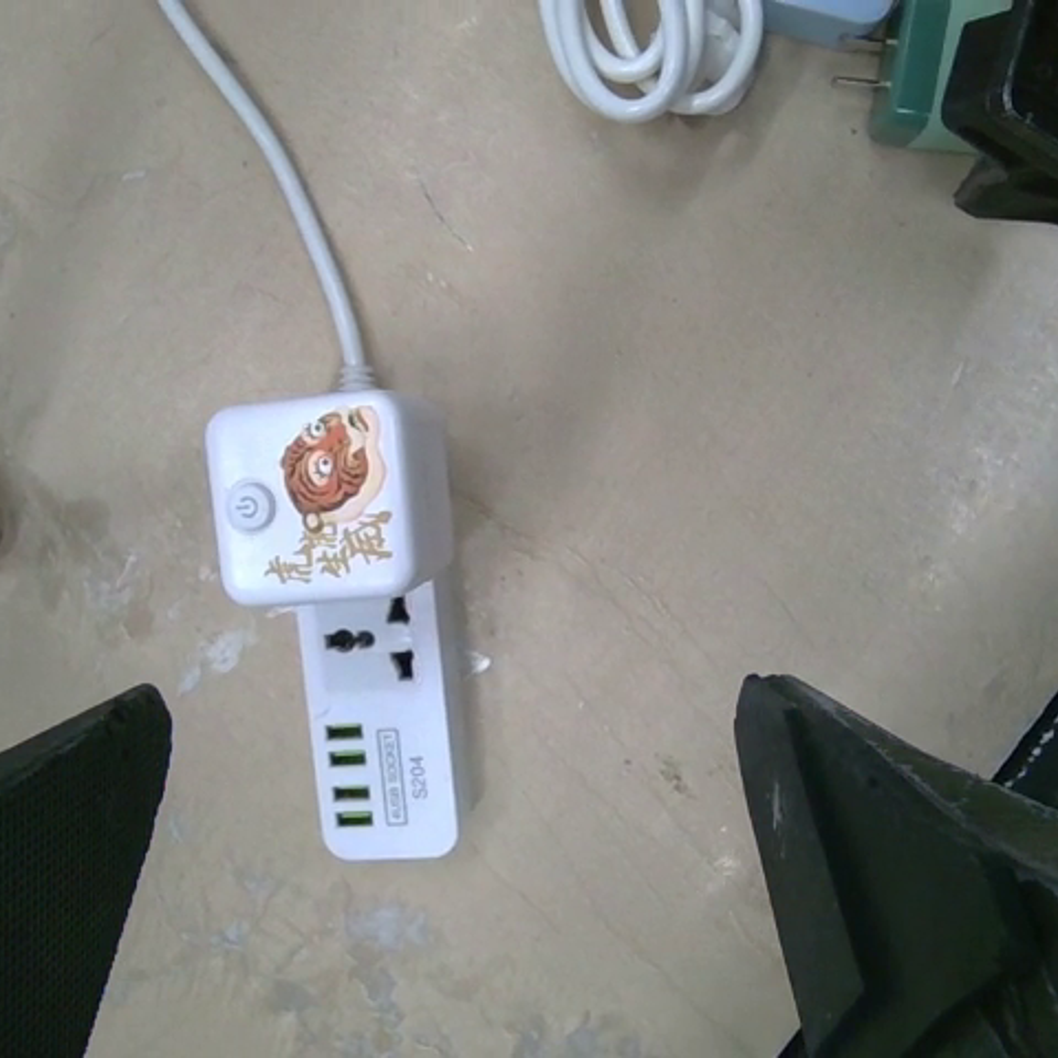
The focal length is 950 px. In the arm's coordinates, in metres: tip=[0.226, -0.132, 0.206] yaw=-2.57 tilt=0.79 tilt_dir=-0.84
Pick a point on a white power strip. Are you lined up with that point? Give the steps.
White power strip: at (380, 739)
Going straight down, the gripper lands at: (573, 569)
Offset right in the image ≈ -0.064 m
Offset up in the image ≈ -0.057 m
Image right, in the arm's axes = (cos(yaw), sin(yaw)) = (cos(-2.57), sin(-2.57)) = (-0.841, -0.541)
Image up, in the arm's axes = (-sin(yaw), cos(yaw)) = (0.541, -0.841)
Move = offset right × image right + offset up × image up = -0.064 × (-0.841, -0.541) + (-0.057) × (0.541, -0.841) = (0.023, 0.083) m
Target = tip + move = (0.226, -0.132) + (0.023, 0.083) = (0.249, -0.049) m
Distance to move = √(0.023² + 0.083²) = 0.086 m
Lined up (within 0.02 m)? 0.086 ≥ 0.02, so no
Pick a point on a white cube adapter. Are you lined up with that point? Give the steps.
White cube adapter: at (327, 497)
Going straight down, the gripper lands at: (573, 569)
Offset right in the image ≈ -0.058 m
Offset up in the image ≈ 0.028 m
Image right, in the arm's axes = (cos(yaw), sin(yaw)) = (cos(-2.57), sin(-2.57)) = (-0.841, -0.541)
Image up, in the arm's axes = (-sin(yaw), cos(yaw)) = (0.541, -0.841)
Move = offset right × image right + offset up × image up = -0.058 × (-0.841, -0.541) + 0.028 × (0.541, -0.841) = (0.064, 0.008) m
Target = tip + move = (0.226, -0.132) + (0.064, 0.008) = (0.290, -0.124) m
Distance to move = √(0.064² + 0.008²) = 0.064 m
Lined up (within 0.02 m)? 0.064 ≥ 0.02, so no
